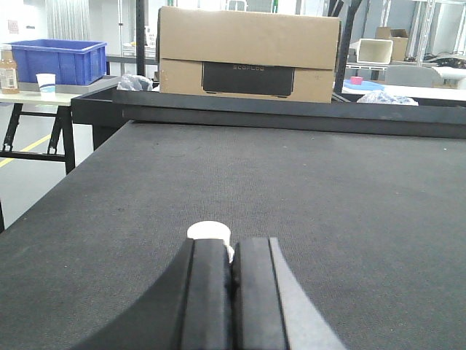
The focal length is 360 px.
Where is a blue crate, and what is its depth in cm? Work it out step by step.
Pixel: (62, 60)
Opposite edges: (15, 60), (105, 64)
Span in pixels = √((105 − 15)² + (64 − 60)²) = 90 px
True span ≈ 37.1 cm
Depth = focal length × true span ÷ span in pixels = 360 × 37.1 ÷ 90 = 148.4 cm
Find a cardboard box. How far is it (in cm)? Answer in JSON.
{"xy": [248, 54], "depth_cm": 92.0}
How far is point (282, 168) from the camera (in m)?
0.673
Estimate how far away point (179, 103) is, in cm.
92.4
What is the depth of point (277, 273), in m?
0.089
